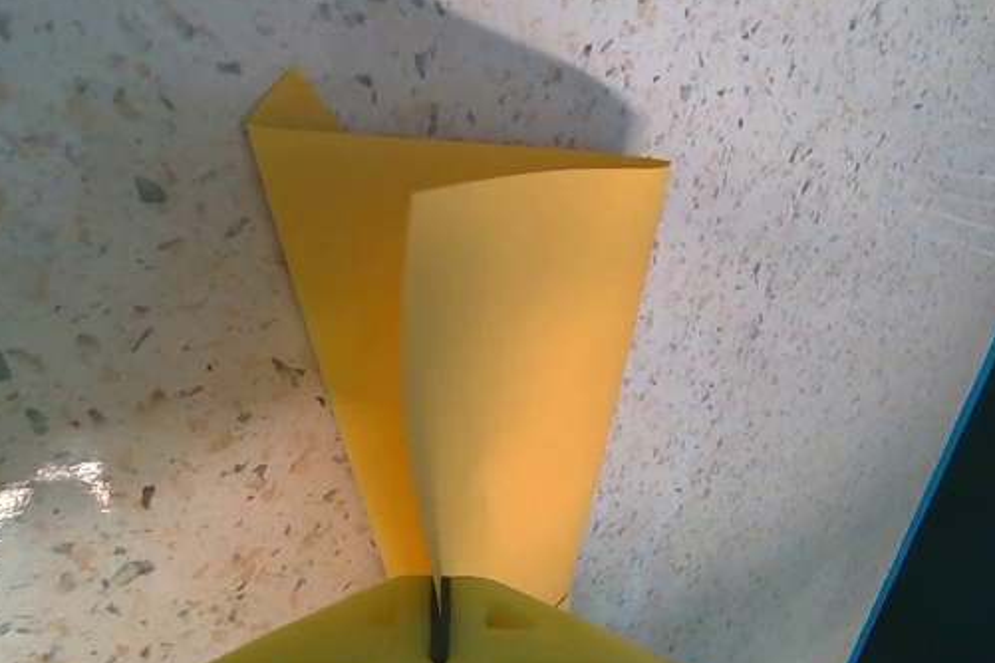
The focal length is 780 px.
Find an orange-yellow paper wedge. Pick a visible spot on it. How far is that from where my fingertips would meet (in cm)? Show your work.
Where the fingertips would meet: at (441, 620), depth ≈ 9.3 cm
Orange-yellow paper wedge: at (467, 276), depth ≈ 12.9 cm
Ahead = object depth - fingertip depth = 12.9 - 9.3 = 3.6 cm
Right of the fingertips ≈ 0.5 cm
Down from the fingertips ≈ -4.4 cm
Total distance = √(ahead² + right² + down²) = √(3.6² + 0.5² + (-4.4)²) = 5.7 cm
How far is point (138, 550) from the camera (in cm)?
10.9
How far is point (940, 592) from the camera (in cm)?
58.1
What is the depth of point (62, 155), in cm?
8.4
